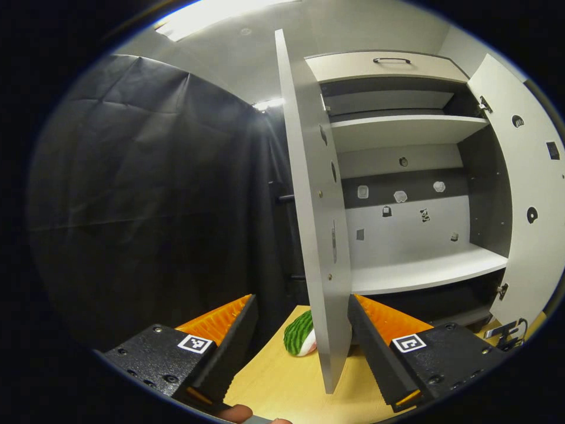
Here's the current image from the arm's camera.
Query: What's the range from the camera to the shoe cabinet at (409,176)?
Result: 447 mm from the camera.
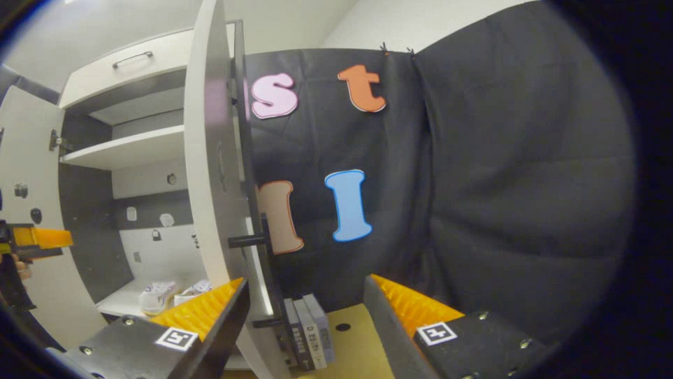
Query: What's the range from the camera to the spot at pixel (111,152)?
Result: 332 mm from the camera.
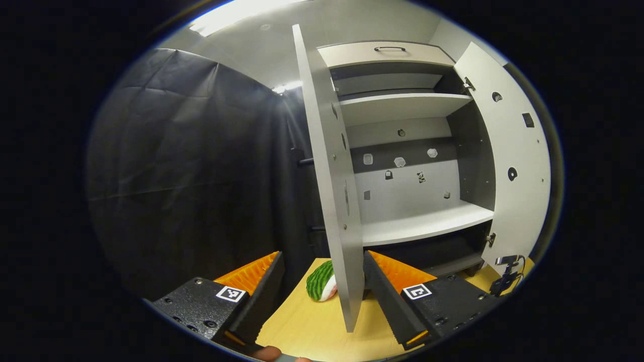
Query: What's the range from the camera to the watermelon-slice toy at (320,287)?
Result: 540 mm from the camera.
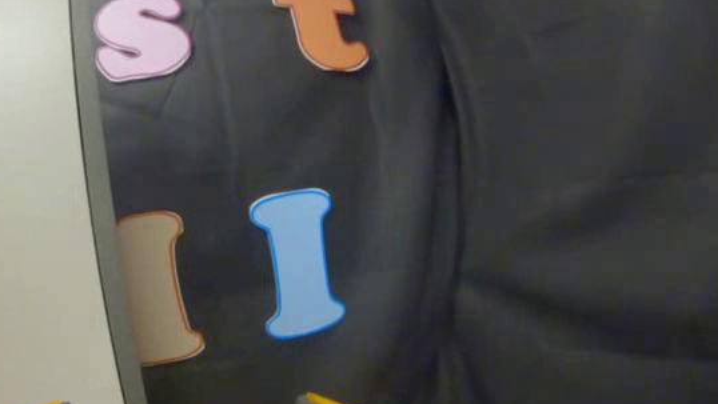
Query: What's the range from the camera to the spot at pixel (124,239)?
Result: 663 mm from the camera.
